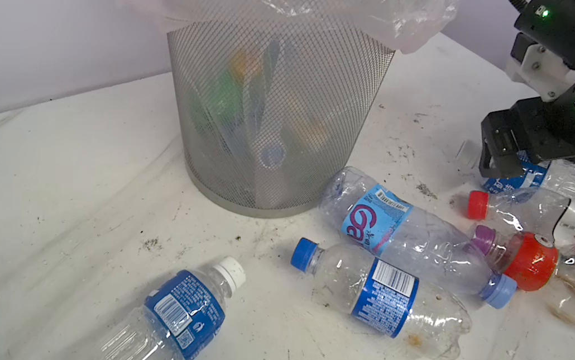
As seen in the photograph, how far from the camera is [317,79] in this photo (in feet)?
1.062

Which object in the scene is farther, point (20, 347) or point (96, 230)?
point (96, 230)

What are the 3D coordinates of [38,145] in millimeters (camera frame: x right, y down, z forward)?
(-348, -46, 476)

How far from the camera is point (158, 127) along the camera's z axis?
0.537 metres

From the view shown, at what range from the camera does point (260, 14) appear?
0.882 ft

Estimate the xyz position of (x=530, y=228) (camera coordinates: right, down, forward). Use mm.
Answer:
(262, 52, 469)

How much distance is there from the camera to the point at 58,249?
0.381 m

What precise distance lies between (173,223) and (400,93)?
44.6 cm

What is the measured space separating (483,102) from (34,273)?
0.707 m

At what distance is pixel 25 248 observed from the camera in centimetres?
37.4

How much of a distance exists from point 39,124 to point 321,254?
0.436 m

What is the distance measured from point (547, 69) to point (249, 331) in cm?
39.2

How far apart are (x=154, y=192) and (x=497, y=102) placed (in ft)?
1.901

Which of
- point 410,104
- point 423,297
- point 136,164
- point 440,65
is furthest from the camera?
point 440,65

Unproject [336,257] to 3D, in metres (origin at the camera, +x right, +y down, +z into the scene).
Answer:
(0.044, 0.070, 0.373)

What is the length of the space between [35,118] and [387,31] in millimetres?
494

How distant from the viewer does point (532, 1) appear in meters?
0.369

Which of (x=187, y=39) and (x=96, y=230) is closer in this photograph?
(x=187, y=39)

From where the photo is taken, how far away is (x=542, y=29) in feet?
1.227

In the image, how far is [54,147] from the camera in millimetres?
478

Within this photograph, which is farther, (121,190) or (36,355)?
(121,190)

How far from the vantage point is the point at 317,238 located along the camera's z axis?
1.483 feet

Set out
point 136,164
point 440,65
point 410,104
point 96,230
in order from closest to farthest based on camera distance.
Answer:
point 96,230, point 136,164, point 410,104, point 440,65
